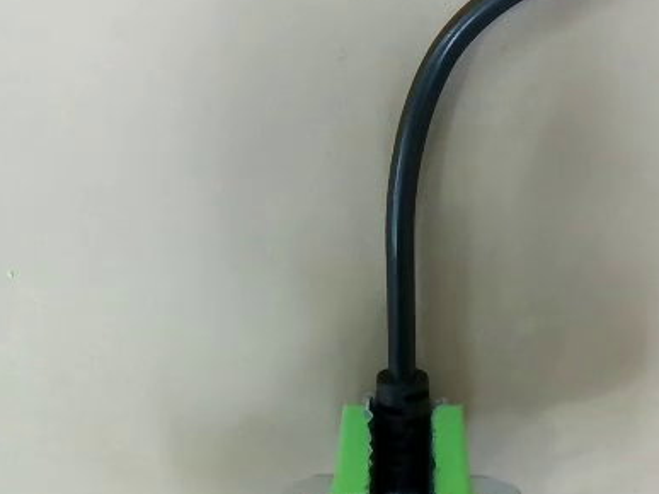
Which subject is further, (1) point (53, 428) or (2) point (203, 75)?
(1) point (53, 428)

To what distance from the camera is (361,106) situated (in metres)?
0.137

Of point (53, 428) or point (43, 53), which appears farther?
point (53, 428)

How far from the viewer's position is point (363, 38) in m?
0.132

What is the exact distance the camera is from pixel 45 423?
172 millimetres

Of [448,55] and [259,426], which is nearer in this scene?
[448,55]

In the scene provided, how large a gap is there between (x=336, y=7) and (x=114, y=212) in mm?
73

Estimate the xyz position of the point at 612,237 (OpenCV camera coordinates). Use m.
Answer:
(0.068, -0.003, 0.139)

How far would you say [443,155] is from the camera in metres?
0.138

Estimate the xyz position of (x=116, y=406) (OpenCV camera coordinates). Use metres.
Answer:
(-0.062, 0.045, 0.167)

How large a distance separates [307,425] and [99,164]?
0.087 metres

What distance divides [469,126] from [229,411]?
0.097 meters

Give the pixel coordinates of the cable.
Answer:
(401, 193)

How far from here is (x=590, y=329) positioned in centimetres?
14.7

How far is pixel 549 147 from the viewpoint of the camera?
0.135m

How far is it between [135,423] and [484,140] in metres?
0.122

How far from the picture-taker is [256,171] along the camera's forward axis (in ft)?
0.470

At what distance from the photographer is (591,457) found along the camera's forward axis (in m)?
0.158
